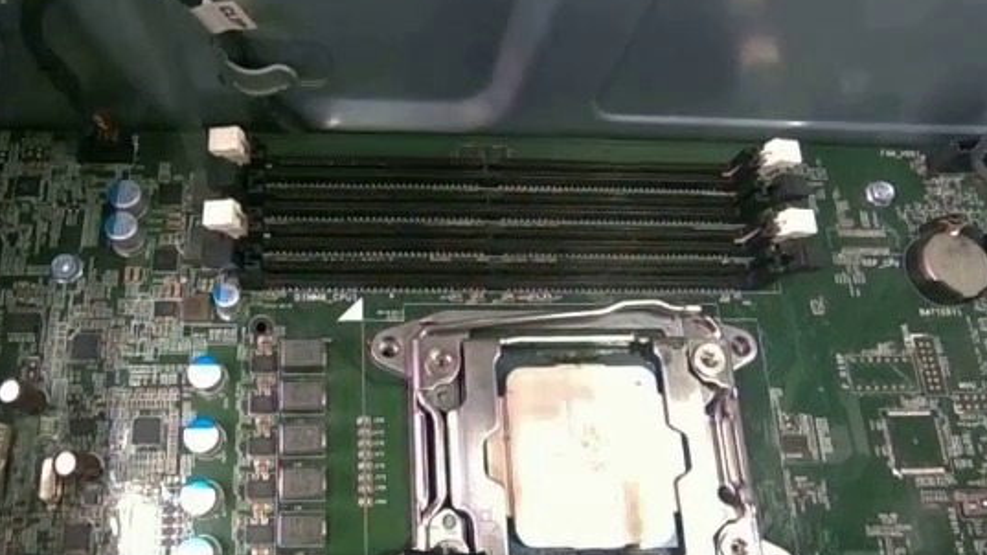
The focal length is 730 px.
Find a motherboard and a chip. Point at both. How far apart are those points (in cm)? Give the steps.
Motherboard: at (250, 366), depth ≈ 18.5 cm
Chip: at (300, 528), depth ≈ 16.8 cm
Gap in the image plane ≈ 3.9 cm
Depth gap = 18.5 − 16.8 = 1.7 cm
Distance = √(gap in the image plane² + depth gap²) = √(3.9² + 1.7²) = 4.3 cm
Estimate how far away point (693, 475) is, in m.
0.179
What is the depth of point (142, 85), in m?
0.187
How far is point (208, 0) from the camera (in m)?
0.162
